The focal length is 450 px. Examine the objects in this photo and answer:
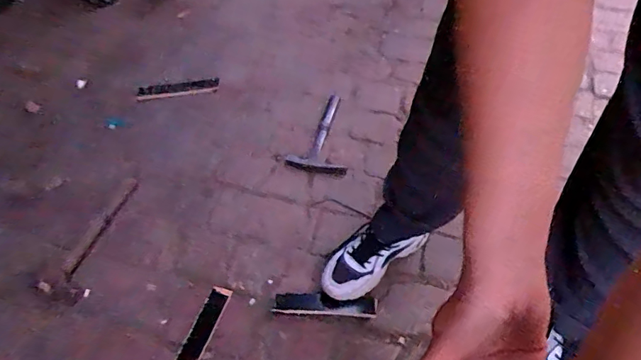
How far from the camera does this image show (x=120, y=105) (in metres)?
1.371

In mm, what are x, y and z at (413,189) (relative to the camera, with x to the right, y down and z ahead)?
(164, 17, 793)

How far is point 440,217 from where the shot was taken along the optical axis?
81.1 centimetres

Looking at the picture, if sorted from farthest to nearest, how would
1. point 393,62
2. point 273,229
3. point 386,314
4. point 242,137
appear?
point 393,62 → point 242,137 → point 273,229 → point 386,314

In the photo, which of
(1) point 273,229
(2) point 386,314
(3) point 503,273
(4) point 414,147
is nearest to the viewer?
(3) point 503,273

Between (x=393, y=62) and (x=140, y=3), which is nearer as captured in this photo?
(x=393, y=62)

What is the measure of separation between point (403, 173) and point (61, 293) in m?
0.741

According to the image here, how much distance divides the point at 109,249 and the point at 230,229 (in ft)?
0.917

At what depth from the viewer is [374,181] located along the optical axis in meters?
1.085

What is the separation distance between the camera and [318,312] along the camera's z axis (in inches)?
35.30

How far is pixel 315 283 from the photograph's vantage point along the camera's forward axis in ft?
3.068

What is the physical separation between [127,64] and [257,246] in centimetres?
83.6

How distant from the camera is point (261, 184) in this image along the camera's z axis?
1080mm

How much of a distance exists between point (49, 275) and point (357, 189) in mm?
688

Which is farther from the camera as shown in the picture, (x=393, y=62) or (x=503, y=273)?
(x=393, y=62)

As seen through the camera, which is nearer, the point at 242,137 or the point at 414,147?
the point at 414,147

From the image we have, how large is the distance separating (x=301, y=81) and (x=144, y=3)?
72.0cm

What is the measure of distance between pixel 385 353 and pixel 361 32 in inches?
39.28

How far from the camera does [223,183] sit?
1.071 m

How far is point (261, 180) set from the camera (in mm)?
1086

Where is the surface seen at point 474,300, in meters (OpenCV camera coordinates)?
(0.105, 0.083, 0.307)

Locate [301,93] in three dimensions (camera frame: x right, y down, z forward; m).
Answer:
(-0.052, -0.242, 1.242)

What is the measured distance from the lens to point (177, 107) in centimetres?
122.6
